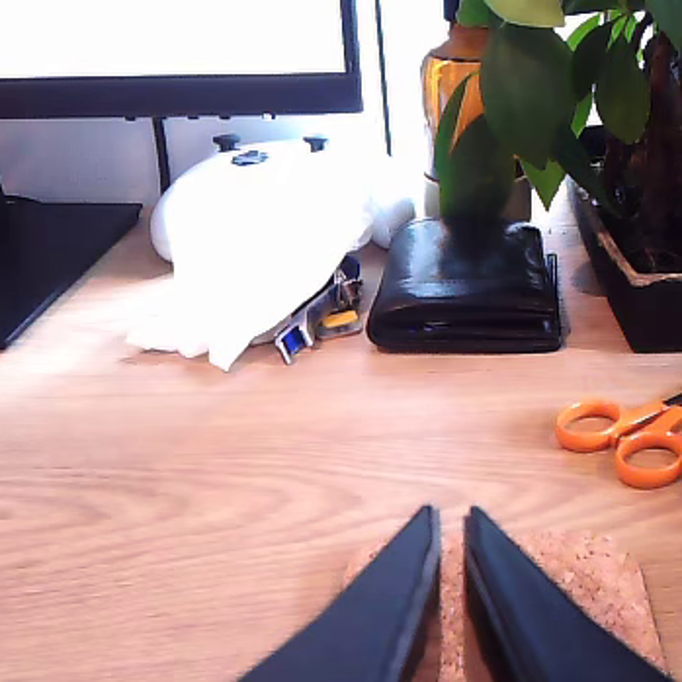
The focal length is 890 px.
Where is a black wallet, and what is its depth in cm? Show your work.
Pixel: (466, 284)
Endpoints: (381, 284), (557, 290)
Apparent size = √((557 − 381)² + (290 − 284)²) = 176 px
Physical size ≈ 8.8 cm
Distance from the camera = focal length × physical size / apparent size = 890 × 8.8 / 176 = 44.5 cm
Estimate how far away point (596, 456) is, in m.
0.36
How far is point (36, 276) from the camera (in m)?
0.51
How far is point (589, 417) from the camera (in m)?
0.38
